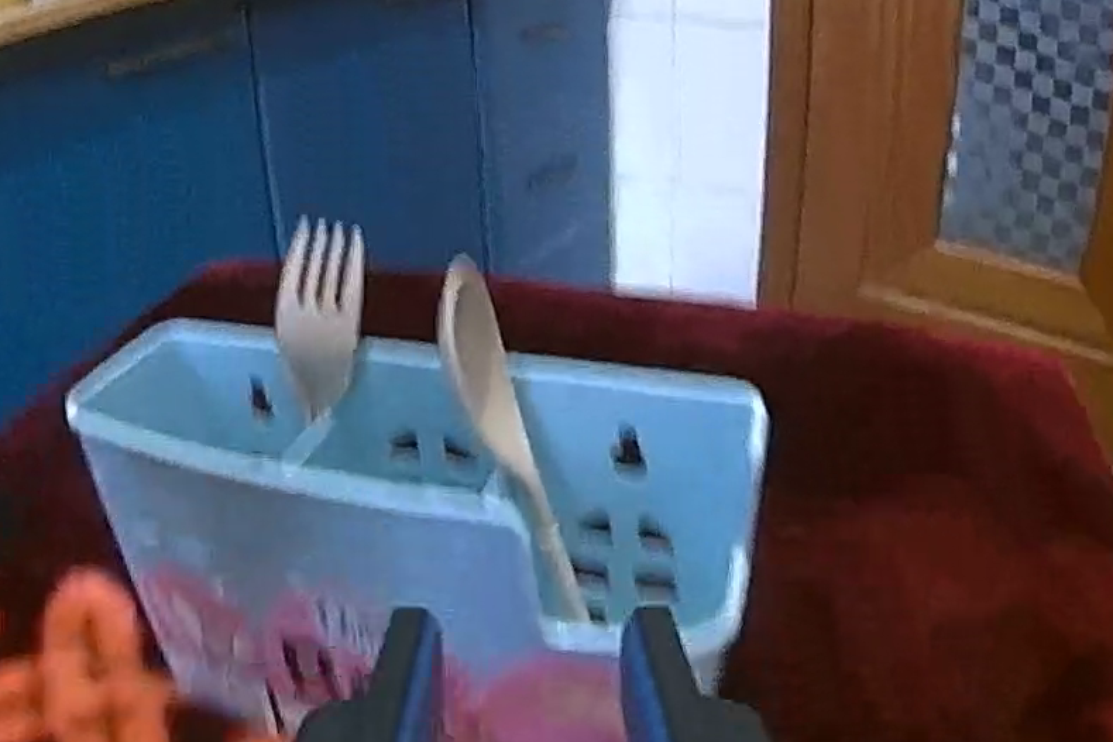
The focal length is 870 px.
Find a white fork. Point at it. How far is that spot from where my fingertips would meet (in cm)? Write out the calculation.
Where the fingertips would meet: at (531, 653), depth ~ 12.9 cm
White fork: at (322, 280), depth ~ 24.6 cm
Ahead = object depth - fingertip depth = 24.6 - 12.9 = 11.7 cm
Right of the fingertips ~ -6.0 cm
Down from the fingertips ~ -7.6 cm
Distance = sqrt(ahead**2 + right**2 + down**2) = sqrt(11.7**2 + (-6.0)**2 + (-7.6)**2) = 15.2 cm
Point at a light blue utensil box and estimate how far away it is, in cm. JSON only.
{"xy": [275, 540], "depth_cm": 21.2}
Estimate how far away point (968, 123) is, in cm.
115.1
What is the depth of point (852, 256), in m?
1.370
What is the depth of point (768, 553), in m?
0.320
